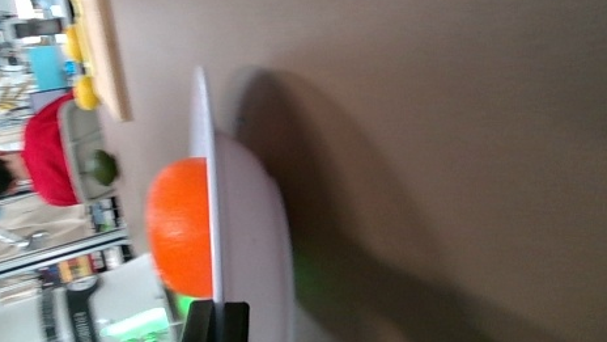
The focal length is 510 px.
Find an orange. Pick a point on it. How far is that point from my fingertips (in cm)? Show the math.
Where the fingertips would meet: at (220, 326), depth ≈ 16.4 cm
Orange: at (177, 198), depth ≈ 22.9 cm
Ahead = object depth − fingertip depth = 22.9 − 16.4 = 6.5 cm
Right of the fingertips ≈ -2.4 cm
Down from the fingertips ≈ -3.4 cm
Straight-line distance = √(ahead² + right² + down²) = √(6.5² + (-2.4)² + (-3.4)²) = 7.7 cm
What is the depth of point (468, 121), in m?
0.132
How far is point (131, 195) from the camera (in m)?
1.006
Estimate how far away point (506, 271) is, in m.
0.131
